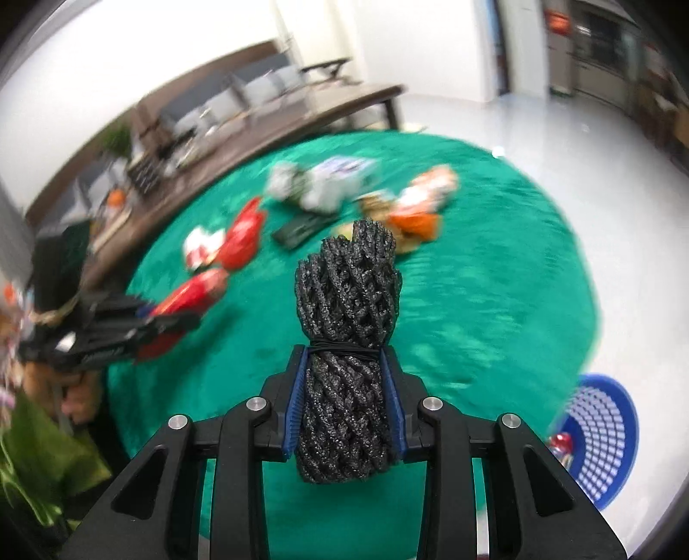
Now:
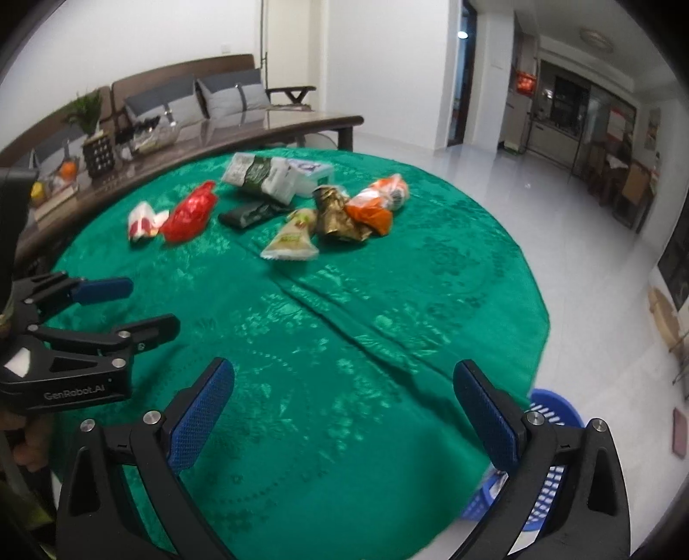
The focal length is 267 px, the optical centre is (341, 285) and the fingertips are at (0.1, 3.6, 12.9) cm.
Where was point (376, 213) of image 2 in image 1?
[421, 221]
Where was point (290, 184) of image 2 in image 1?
[333, 192]
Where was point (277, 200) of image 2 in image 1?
[323, 213]
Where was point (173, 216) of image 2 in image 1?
[225, 243]
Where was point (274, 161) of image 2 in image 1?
[312, 172]
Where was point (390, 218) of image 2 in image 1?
[438, 220]
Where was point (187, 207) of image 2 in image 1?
[237, 234]
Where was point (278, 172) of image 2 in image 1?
[319, 184]
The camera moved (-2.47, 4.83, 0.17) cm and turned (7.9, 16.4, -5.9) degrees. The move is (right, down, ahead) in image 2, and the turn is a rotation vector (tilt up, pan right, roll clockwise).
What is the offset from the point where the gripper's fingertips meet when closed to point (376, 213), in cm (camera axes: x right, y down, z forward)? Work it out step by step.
Same point in image 1: (421, 221)
Lens distortion: small
Without the rotation = (421, 221) rotated by (-7.9, -16.4, 5.9) degrees = (345, 265)
Shift in y = 265 - 213 = 52 px
Pixels from centre = 265 - 285 = -20 px
Depth = (focal length · move down - pixels from centre · move ahead) / shift = (267 · 4.83 - (-20) · 0.17) / 52 = (1289.61 - (-3.4)) / 52 = 1293.01 / 52 = 24.9 cm
Right of the camera ≈ 3.3 cm
Down from the camera ≈ -6.9 cm
From the fingertips = (right, down, depth) - fingertips = (3.3, -6.9, 24.9) - (0.1, 3.6, 12.9) = (3.2, -10.5, 12.0) cm
Between the fingers? no
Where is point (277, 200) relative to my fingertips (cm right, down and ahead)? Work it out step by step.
Same point in image 1: (323, 213)
Lens distortion: small
Without the rotation = (323, 213) rotated by (-7.9, -16.4, 5.9) degrees = (250, 243)
Shift in y = 243 - 200 = 43 px
Pixels from centre = 243 - 285 = -42 px
Depth = (focal length · move down - pixels from centre · move ahead) / shift = (267 · 4.83 - (-42) · 0.17) / 43 = (1289.61 - (-7.14)) / 43 = 1296.75 / 43 = 30.2 cm
Right of the camera ≈ -7.8 cm
Down from the camera ≈ -10.2 cm
From the fingertips = (right, down, depth) - fingertips = (-7.8, -10.2, 30.2) - (0.1, 3.6, 12.9) = (-7.9, -13.8, 17.3) cm
Between the fingers? no
